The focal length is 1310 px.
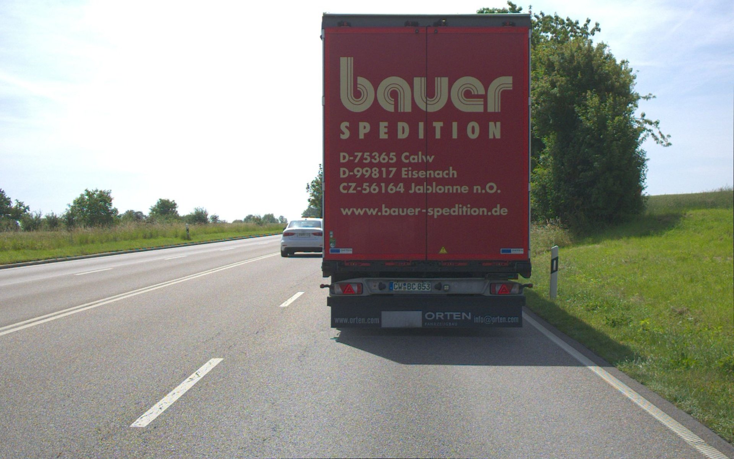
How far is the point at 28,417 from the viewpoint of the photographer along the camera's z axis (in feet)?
31.9

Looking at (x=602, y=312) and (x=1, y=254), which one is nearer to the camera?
(x=602, y=312)

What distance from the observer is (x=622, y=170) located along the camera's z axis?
43615 millimetres

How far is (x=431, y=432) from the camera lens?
9167 mm

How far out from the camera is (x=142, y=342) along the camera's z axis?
15362mm

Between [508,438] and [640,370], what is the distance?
421 centimetres

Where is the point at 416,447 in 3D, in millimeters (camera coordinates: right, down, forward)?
(336, 1432, 8474)

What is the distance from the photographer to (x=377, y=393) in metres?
11.2

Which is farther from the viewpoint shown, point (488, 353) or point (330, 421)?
point (488, 353)

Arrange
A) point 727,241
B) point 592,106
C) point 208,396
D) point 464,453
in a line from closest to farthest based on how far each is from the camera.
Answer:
point 464,453 < point 208,396 < point 727,241 < point 592,106

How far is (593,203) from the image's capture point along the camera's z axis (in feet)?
144

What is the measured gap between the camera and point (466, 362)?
44.3 ft

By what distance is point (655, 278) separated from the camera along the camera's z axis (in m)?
27.2

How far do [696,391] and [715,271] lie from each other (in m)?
17.9

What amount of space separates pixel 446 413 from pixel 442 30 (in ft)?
21.7

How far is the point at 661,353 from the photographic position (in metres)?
14.4

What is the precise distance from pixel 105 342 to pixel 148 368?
2.67 meters

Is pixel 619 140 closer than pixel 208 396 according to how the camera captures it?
No

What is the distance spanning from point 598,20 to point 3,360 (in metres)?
46.6

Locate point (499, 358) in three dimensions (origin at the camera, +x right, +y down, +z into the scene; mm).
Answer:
(1423, 1402, 13853)

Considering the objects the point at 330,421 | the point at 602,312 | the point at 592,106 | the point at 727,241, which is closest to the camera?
the point at 330,421

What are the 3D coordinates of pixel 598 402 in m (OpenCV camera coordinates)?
(1.92, 1.45, 10.76)

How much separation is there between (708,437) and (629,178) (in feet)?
115
